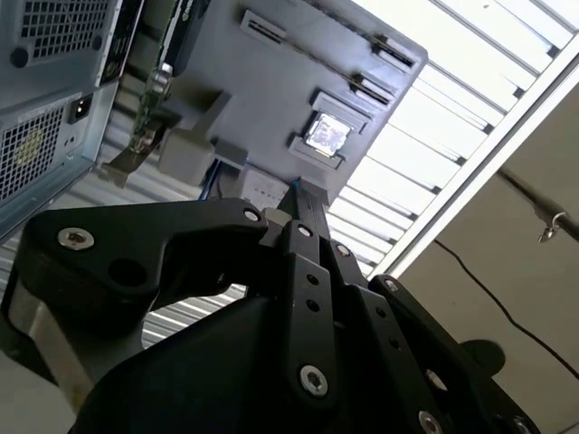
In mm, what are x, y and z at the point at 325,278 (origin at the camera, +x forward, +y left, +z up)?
(97, -10, -17)

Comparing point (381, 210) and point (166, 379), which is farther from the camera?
point (381, 210)

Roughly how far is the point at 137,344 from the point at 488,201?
4.770 ft

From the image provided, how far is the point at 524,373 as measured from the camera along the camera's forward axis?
186.0 cm

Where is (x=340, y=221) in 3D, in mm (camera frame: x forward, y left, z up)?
(413, -60, -7)

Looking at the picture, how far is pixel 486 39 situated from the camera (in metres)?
0.311

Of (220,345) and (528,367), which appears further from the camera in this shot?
(528,367)

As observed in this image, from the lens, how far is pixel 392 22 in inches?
11.99

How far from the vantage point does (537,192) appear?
54.8 centimetres

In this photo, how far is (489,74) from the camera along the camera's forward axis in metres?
0.327

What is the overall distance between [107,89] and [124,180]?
131 mm

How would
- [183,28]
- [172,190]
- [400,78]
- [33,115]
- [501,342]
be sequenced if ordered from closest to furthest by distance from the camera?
[33,115] → [183,28] → [400,78] → [172,190] → [501,342]

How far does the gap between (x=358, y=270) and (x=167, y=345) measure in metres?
0.070

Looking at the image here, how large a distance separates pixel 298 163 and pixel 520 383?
2.195 meters

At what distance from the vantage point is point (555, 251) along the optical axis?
1426 millimetres

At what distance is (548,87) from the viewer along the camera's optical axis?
0.334m

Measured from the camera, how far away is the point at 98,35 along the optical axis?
24.8 centimetres

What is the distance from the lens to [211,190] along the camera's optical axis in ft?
0.985

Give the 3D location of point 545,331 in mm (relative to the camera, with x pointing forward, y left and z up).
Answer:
(1681, -1217, -547)

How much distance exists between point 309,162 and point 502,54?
0.199 metres

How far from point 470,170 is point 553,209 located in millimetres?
223

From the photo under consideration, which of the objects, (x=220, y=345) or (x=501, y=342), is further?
(x=501, y=342)

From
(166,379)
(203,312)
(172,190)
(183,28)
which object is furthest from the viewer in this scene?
(203,312)
